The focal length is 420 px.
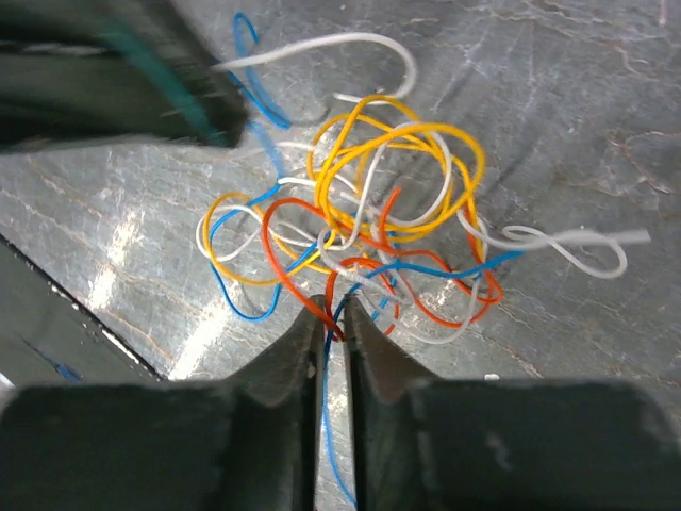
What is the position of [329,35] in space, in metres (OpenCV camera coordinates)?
(-0.004, -0.088, 0.165)

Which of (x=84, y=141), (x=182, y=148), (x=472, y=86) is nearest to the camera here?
(x=84, y=141)

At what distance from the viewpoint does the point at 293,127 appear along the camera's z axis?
0.182 metres

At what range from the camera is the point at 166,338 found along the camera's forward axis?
0.254m

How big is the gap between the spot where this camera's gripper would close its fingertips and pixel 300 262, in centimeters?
5.6

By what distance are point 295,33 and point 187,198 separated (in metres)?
0.097

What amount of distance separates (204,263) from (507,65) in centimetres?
16.9

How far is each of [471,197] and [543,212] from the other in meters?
0.028

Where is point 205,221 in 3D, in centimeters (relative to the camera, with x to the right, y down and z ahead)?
(-6.7, -1.7, 21.1)

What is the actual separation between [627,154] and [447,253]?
0.073 meters

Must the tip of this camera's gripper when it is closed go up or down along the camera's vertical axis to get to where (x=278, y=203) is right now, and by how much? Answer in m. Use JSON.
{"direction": "up", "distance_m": 0.042}

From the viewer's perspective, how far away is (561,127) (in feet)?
0.486

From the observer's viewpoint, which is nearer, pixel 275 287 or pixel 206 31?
pixel 206 31

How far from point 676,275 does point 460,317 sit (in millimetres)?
80

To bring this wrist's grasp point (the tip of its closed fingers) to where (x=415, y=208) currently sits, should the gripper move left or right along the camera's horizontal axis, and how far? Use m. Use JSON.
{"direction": "right", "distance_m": 0.035}

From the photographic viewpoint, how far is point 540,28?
0.141 m

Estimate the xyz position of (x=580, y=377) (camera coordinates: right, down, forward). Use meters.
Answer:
(0.103, 0.052, 0.176)

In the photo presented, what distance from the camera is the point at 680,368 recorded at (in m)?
0.161

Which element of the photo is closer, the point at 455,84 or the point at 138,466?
the point at 138,466

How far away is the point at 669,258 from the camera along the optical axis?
0.492 feet

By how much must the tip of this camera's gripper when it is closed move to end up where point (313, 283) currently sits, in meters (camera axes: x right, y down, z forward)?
(-0.010, -0.005, 0.056)

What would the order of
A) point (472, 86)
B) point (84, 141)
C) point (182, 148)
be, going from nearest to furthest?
1. point (84, 141)
2. point (472, 86)
3. point (182, 148)

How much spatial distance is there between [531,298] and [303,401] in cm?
13.1

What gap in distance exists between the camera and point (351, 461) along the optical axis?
23.6cm

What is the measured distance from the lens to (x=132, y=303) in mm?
254

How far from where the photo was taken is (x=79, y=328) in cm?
27.8

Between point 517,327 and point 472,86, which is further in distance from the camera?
point 517,327
